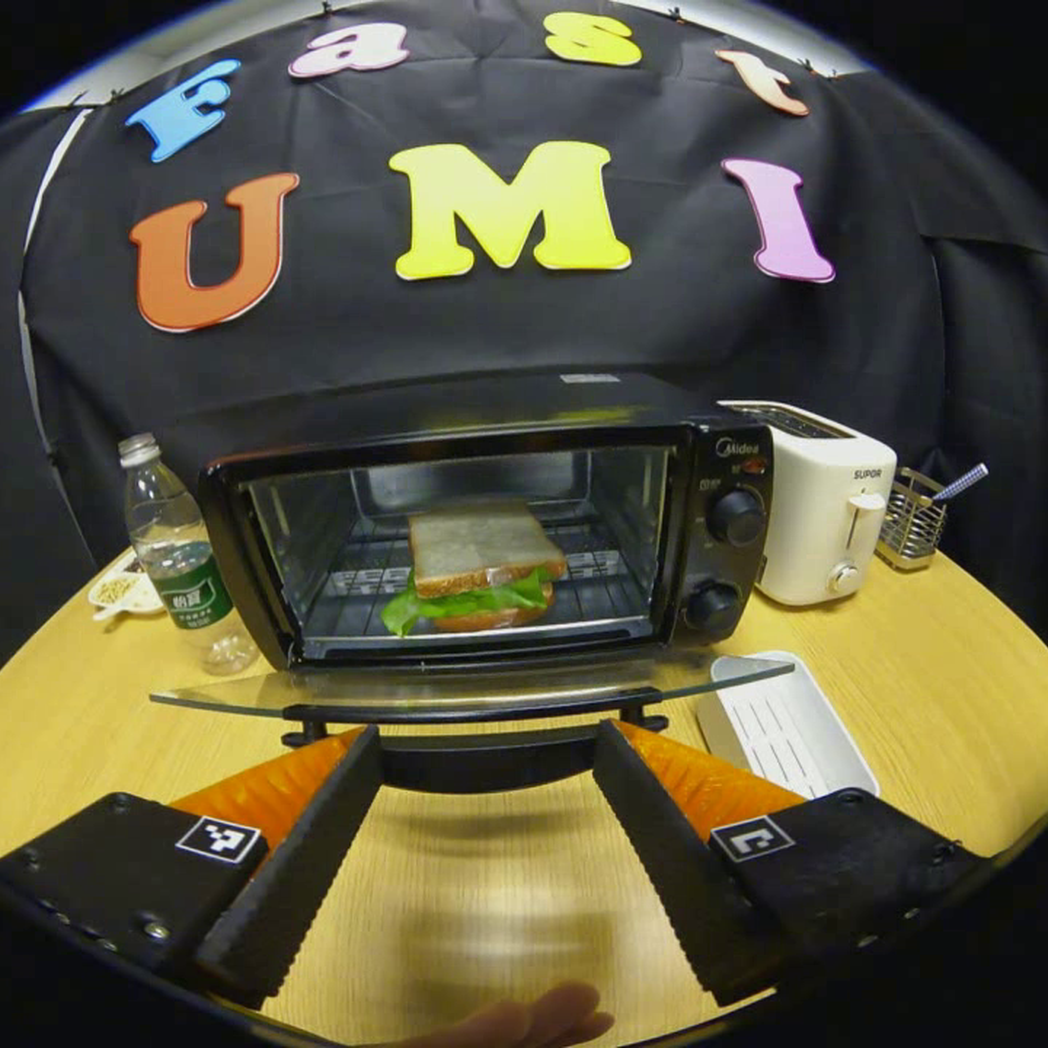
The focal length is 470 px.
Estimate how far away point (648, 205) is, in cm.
47.4
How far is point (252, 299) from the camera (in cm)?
52.1
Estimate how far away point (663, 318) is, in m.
0.547
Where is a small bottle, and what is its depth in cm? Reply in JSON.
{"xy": [168, 529], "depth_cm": 26.5}
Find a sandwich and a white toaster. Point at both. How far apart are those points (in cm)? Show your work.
Sandwich: pixel (483, 555), depth ~ 29.1 cm
White toaster: pixel (833, 463), depth ~ 26.6 cm
Gap across the image ~ 25.9 cm
Depth gap = 29.1 - 26.6 = 2.5 cm
Straight-line distance = sqrt(gap across the image**2 + depth gap**2) = sqrt(25.9**2 + 2.5**2) = 26.0 cm
